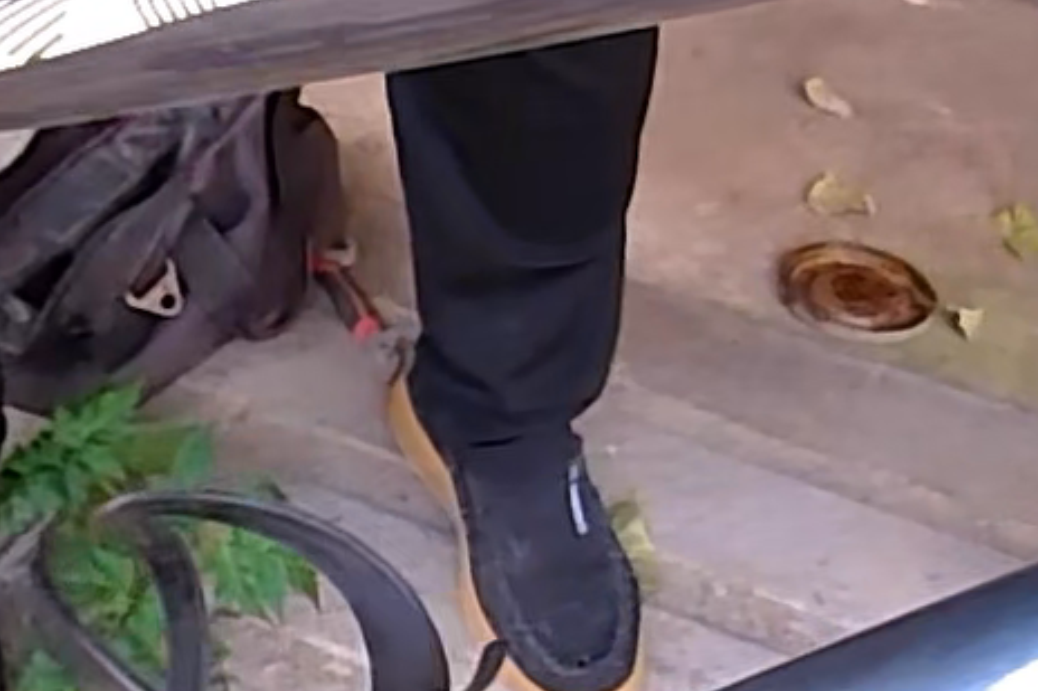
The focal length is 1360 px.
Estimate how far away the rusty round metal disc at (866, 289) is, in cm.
111.4
